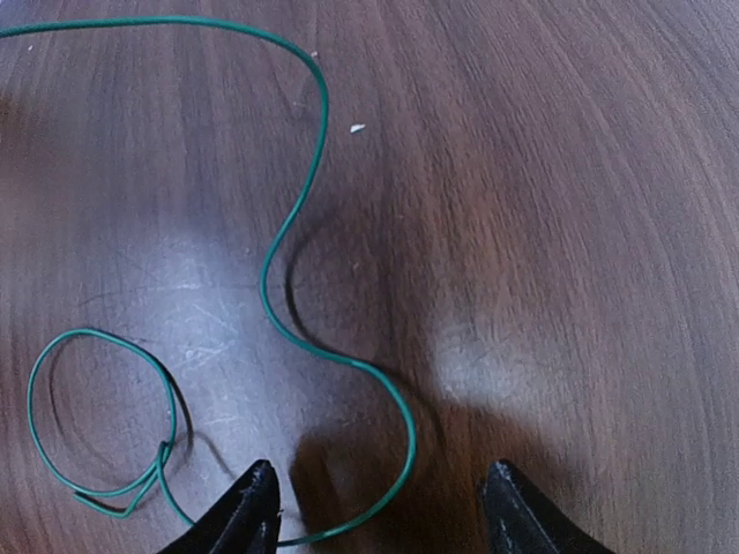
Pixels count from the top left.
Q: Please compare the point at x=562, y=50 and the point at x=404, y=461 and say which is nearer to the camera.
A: point at x=404, y=461
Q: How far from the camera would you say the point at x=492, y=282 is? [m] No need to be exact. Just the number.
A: 0.11
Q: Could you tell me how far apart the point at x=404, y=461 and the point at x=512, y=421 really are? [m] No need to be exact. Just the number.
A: 0.03
